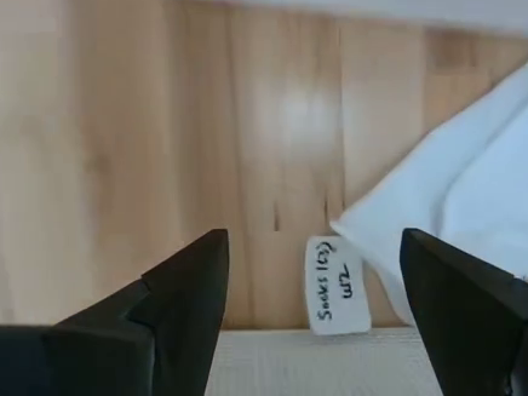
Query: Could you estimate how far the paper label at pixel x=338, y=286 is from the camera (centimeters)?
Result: about 19.9 centimeters
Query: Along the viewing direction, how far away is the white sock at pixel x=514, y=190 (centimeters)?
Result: about 21.3 centimeters
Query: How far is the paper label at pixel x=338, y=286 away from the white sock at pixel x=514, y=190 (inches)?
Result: about 4.3 inches
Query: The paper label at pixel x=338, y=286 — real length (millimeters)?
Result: about 48 millimeters
